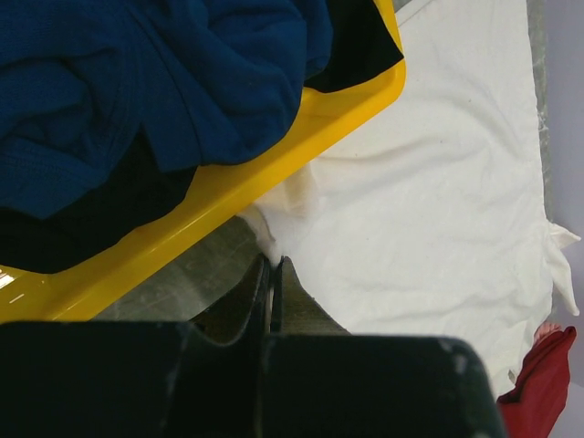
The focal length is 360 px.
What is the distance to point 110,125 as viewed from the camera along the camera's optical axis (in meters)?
0.146

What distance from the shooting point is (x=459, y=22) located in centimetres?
34.5

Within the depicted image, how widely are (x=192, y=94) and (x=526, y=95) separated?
46.0 cm

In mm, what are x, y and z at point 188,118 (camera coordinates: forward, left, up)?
(164, 47, 48)

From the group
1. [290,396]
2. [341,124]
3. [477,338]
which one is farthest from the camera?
[477,338]

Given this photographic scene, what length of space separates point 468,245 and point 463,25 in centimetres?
24.9

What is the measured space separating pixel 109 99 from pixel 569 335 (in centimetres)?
84.3

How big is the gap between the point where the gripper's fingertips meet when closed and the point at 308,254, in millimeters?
148

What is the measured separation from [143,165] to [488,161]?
1.341 feet

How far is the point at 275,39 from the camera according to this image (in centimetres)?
17.5

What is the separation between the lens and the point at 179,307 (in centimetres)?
23.7

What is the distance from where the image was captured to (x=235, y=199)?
0.176m

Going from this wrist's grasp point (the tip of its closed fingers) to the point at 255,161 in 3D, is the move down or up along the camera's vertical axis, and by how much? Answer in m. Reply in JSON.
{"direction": "up", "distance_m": 0.049}

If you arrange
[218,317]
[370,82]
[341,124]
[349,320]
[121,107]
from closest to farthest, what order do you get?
[218,317]
[121,107]
[341,124]
[370,82]
[349,320]

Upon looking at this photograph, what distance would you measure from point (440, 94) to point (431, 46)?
4.5 centimetres

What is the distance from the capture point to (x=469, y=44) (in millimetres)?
360

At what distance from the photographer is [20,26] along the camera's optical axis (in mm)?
107

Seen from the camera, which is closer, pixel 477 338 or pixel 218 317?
pixel 218 317

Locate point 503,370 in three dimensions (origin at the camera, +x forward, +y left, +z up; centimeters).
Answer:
(58.5, -35.2, -24.6)

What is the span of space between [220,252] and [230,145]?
9.0 centimetres

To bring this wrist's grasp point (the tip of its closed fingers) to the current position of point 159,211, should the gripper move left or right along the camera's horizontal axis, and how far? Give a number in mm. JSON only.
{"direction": "left", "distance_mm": 58}

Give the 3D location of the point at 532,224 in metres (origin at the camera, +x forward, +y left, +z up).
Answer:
(0.538, -0.368, -0.004)

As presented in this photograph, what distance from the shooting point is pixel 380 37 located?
208mm

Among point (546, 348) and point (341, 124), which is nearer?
point (341, 124)

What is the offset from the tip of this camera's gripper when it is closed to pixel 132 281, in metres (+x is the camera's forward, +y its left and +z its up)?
(0.005, 0.063, -0.008)

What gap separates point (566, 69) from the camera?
46.2cm

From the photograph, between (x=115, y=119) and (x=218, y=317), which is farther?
(x=115, y=119)
